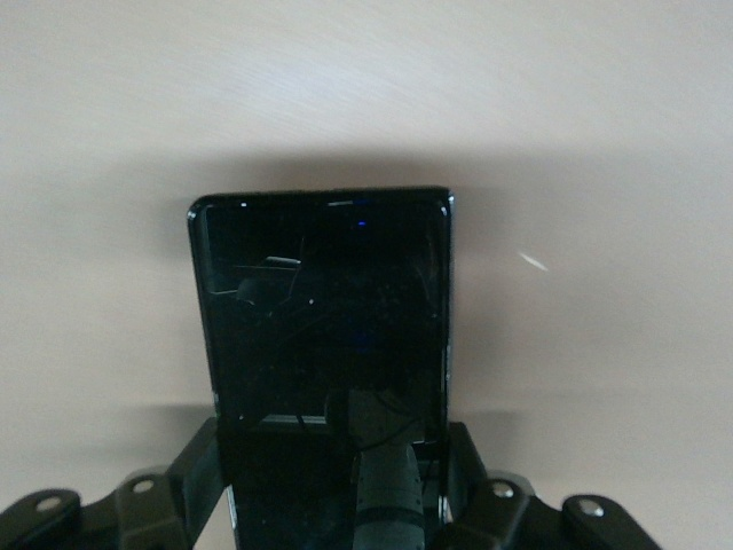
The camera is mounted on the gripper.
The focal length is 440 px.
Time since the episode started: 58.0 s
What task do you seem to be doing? I seem to be picking up or putting down a dark phone on a pale surface.
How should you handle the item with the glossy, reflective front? Grip it gently by its edges so the glossy surface doesn't get scratched or cracked.
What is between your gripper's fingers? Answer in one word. Phone
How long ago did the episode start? 58.0 seconds ago
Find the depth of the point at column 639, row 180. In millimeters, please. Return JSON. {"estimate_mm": 130}
